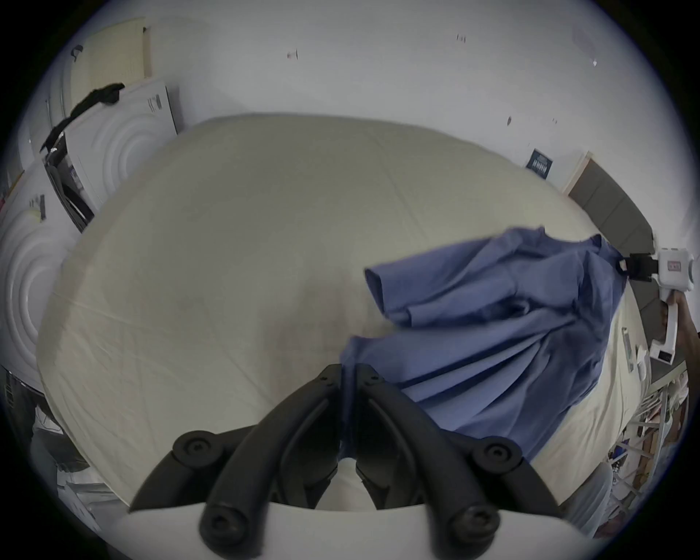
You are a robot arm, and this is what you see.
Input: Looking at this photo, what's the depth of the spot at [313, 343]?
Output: 17.9 cm
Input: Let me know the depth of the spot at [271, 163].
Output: 34.1 cm
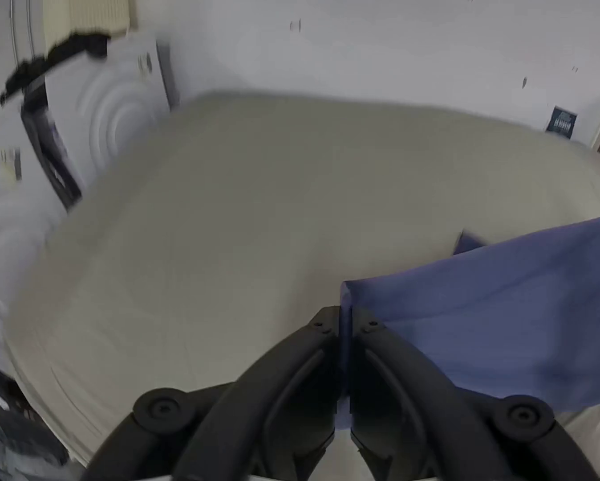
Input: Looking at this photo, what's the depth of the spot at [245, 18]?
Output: 72.0 cm
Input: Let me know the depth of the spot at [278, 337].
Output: 30.9 cm
